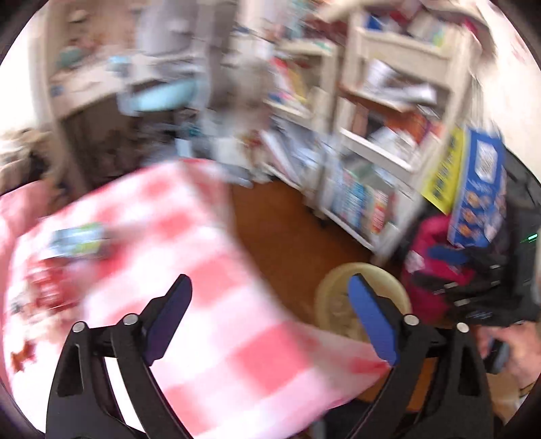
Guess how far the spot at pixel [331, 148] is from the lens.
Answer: 69.6 centimeters
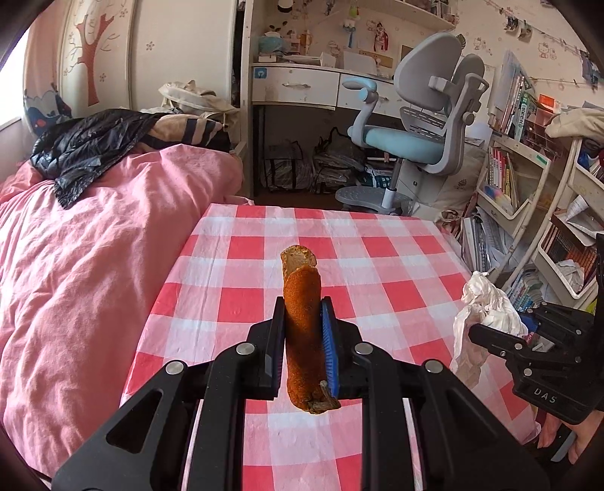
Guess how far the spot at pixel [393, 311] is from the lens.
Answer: 29.0 centimeters
